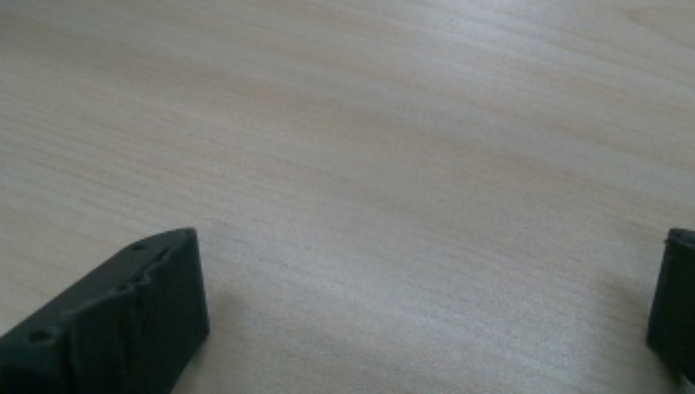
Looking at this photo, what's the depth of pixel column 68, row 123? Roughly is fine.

133 millimeters

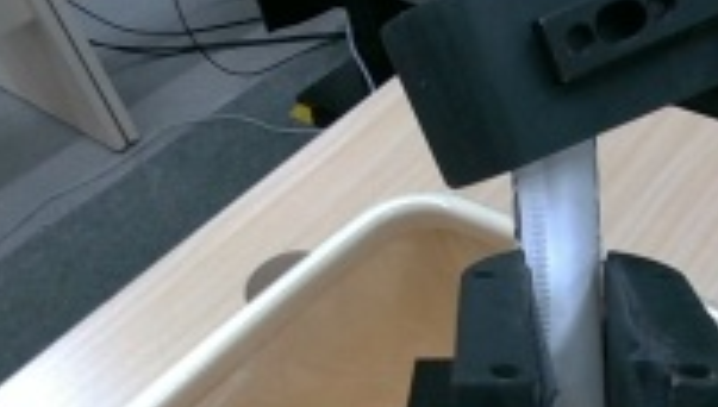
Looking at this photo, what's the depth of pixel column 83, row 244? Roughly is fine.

1619 millimeters

